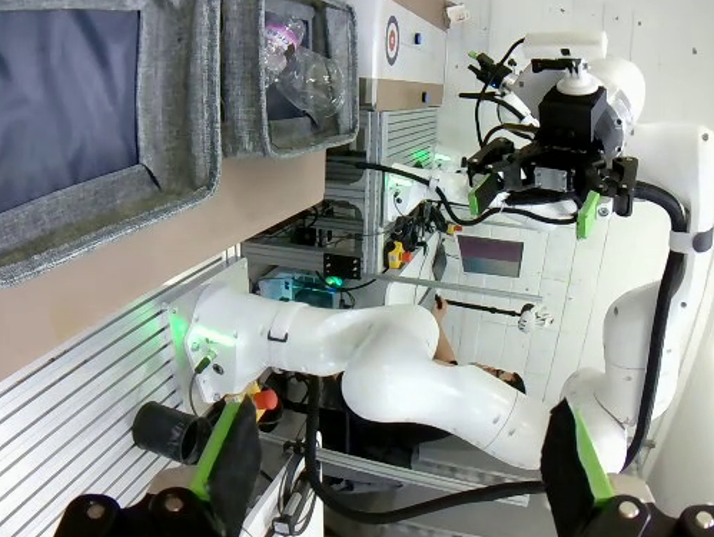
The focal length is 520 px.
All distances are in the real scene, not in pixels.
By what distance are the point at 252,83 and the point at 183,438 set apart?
0.509 meters

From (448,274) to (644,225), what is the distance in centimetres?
134.4

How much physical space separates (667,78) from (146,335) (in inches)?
125.87

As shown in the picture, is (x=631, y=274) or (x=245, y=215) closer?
(x=245, y=215)

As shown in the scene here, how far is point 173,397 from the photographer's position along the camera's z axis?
2.711 ft

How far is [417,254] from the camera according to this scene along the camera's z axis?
227.3 cm

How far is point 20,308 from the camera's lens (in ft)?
1.215

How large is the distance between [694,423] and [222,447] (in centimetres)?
352.7

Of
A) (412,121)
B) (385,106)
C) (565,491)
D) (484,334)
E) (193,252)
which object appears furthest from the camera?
(484,334)

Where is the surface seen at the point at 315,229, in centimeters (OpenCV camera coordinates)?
(-19.9, -18.5, 248.2)

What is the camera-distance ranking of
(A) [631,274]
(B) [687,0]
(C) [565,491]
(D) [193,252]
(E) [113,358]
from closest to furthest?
(C) [565,491], (D) [193,252], (E) [113,358], (B) [687,0], (A) [631,274]

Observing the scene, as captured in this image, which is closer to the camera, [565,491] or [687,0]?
[565,491]

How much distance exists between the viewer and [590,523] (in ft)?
0.289

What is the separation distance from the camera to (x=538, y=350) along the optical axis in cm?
351.8

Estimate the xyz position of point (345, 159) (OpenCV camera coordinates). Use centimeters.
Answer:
(-4.1, -38.3, 180.7)

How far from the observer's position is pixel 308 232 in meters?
2.483

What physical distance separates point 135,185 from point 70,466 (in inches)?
15.95

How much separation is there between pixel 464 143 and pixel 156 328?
8.989 ft

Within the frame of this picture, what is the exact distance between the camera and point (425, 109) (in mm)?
2311

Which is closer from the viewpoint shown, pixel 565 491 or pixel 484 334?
pixel 565 491

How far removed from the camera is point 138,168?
47.7 centimetres

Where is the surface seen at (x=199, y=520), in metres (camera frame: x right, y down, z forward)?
(-0.031, 0.049, 0.091)

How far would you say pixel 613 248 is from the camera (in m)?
3.111
